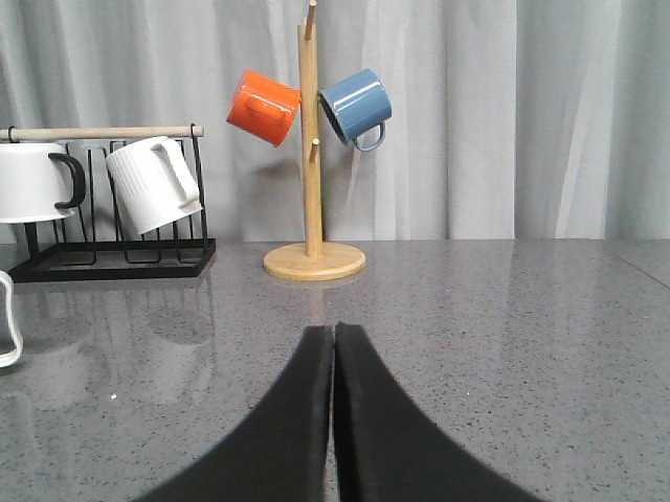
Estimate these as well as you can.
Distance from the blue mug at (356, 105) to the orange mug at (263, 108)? 4.4 inches
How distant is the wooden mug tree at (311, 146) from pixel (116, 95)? 14.0 inches
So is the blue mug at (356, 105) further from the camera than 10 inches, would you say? yes
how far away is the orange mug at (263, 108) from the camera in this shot 24.4 inches
